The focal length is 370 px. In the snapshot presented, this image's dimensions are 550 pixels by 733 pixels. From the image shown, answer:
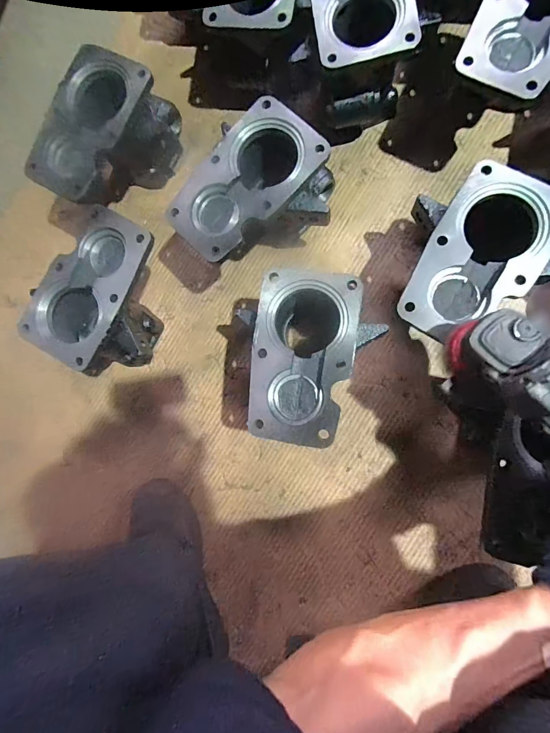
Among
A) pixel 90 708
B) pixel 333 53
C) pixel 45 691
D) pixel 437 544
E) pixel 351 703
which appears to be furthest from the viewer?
pixel 437 544

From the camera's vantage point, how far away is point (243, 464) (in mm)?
523

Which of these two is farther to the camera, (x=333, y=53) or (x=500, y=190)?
(x=333, y=53)

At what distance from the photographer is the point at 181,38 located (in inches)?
23.10

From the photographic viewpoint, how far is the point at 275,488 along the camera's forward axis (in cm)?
51.7

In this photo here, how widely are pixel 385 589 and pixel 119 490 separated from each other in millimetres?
399

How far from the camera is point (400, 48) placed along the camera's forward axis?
409 millimetres

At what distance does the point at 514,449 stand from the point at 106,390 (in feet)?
1.744

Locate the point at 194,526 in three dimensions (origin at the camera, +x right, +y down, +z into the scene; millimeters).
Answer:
(-113, 226, 519)

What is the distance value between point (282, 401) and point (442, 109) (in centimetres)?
47.7

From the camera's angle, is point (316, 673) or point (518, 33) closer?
point (316, 673)

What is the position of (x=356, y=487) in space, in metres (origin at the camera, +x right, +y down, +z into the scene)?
(0.110, 0.164, 0.500)

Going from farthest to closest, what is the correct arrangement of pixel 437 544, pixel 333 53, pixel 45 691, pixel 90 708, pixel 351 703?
pixel 437 544 > pixel 333 53 > pixel 90 708 > pixel 45 691 > pixel 351 703

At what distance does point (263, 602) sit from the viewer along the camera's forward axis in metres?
0.510

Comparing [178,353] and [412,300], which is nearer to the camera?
[412,300]

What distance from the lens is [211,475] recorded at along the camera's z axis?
528mm

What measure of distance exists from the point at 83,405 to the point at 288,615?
1.380 ft

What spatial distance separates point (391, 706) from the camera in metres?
0.225

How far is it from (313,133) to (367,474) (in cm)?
42.4

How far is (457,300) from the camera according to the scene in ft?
1.285

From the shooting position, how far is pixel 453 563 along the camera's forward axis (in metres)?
0.472

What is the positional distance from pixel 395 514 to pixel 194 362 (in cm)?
34.9

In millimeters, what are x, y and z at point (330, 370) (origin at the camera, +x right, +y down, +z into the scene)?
(59, 5, 392)
